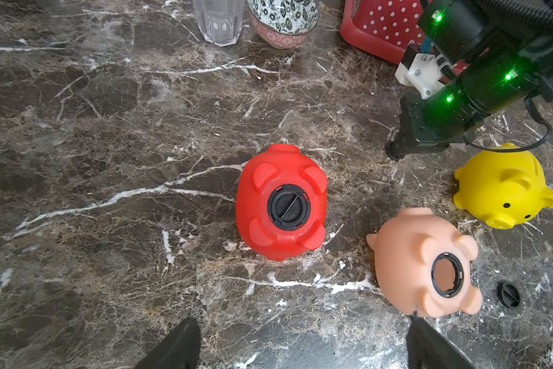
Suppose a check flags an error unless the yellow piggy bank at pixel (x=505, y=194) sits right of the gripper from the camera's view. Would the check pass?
Yes
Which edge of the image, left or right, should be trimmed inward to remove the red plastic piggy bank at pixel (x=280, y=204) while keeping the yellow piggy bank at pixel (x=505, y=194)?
Left
